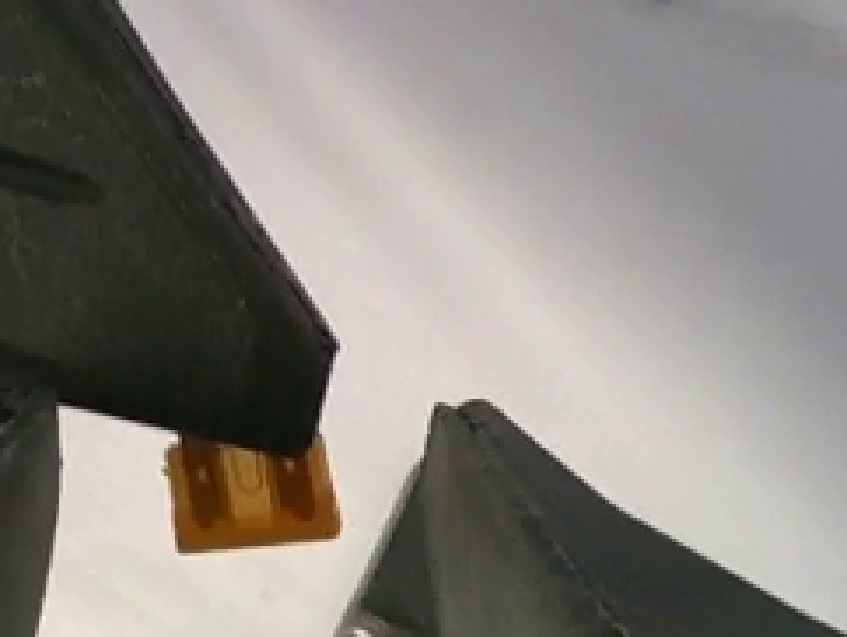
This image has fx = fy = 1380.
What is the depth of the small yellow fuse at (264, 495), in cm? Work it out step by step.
True span ≈ 1.8 cm
Opposite edges: (173, 495), (334, 495)
Span in the image = 334 − 173 = 161 px
Distance from the camera = focal length × true span / span in the image = 1380 × 1.8 / 161 = 15.4 cm
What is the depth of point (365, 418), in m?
0.32
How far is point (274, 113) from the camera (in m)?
0.35
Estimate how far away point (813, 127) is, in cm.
31.3
